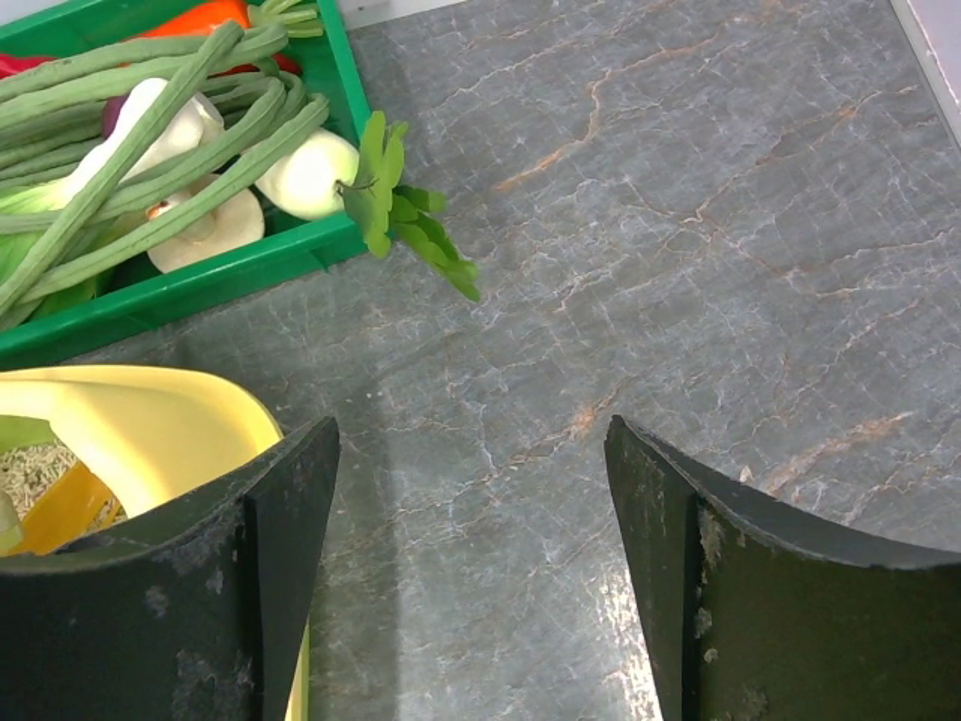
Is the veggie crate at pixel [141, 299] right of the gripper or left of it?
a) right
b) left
b)
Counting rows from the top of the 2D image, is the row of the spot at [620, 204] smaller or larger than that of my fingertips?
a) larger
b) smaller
b)
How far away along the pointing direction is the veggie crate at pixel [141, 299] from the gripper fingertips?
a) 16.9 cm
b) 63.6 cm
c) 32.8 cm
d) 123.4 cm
a)
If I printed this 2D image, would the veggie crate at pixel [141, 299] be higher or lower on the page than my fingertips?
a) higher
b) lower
a)
